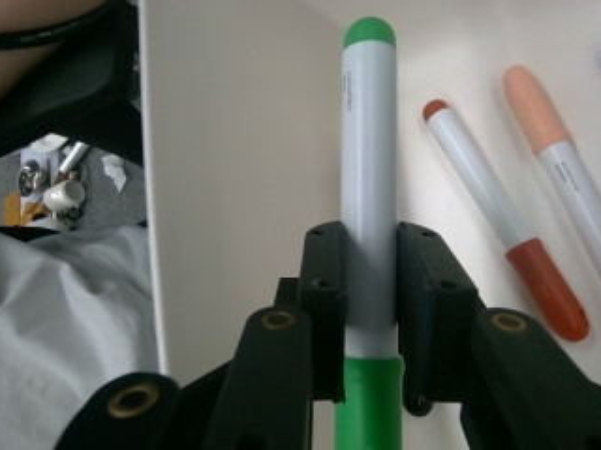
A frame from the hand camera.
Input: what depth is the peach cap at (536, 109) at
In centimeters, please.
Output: ~18.5cm
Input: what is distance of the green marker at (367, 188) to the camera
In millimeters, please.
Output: ~90mm
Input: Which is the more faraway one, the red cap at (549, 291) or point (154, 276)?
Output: the red cap at (549, 291)
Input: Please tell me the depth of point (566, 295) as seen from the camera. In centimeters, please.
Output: ~16.9cm
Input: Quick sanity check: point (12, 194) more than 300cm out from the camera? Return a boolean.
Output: false
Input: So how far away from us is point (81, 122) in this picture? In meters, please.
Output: ~0.410m
